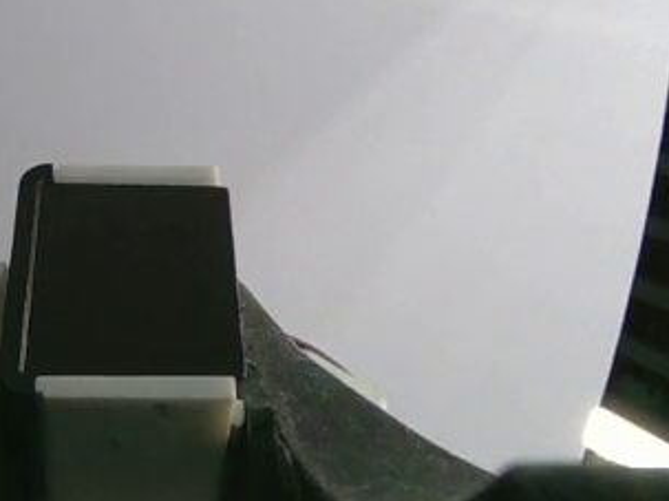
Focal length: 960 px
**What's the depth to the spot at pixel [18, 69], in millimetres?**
Roughly 688 millimetres.

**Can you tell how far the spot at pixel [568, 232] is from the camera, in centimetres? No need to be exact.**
Roughly 93 centimetres.

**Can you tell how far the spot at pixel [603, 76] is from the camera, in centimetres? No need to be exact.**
Roughly 91 centimetres.

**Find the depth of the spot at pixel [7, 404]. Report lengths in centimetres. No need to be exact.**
Roughly 9 centimetres.

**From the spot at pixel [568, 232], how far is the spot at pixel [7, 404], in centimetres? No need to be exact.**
Roughly 87 centimetres.

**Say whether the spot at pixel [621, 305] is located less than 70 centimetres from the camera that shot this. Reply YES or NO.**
NO.

